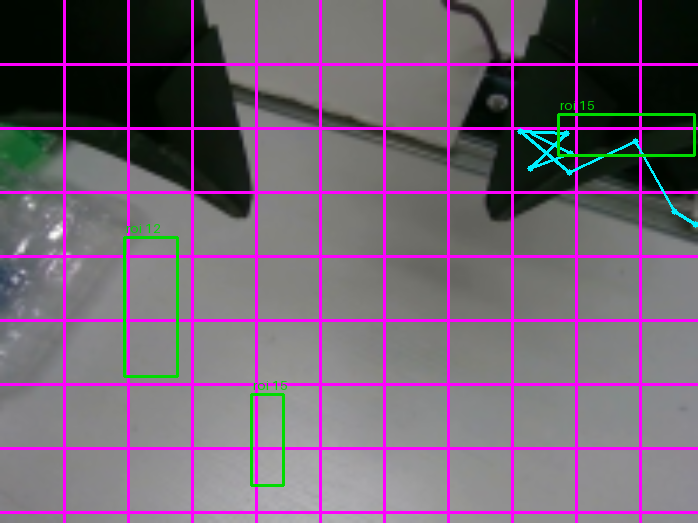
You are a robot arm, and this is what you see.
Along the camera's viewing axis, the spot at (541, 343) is 0.32m out.
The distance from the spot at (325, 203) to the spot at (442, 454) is 0.22m.
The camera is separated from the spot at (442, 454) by 0.30m.
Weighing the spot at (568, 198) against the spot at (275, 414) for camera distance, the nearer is the spot at (275, 414).
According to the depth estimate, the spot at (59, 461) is 0.31m from the camera.
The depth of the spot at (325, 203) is 0.38m.
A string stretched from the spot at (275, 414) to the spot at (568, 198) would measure 0.30m.
